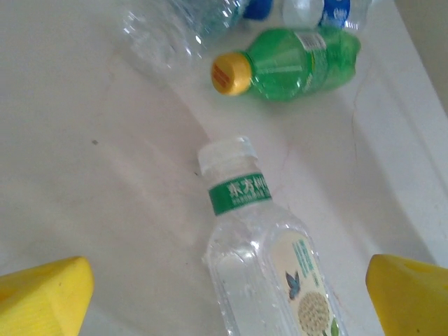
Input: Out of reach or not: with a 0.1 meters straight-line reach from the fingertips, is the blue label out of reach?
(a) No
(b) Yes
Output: (b)
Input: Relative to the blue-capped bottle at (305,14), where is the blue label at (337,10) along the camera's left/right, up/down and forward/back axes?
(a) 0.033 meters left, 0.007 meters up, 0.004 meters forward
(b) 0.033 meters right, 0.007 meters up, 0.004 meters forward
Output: (b)
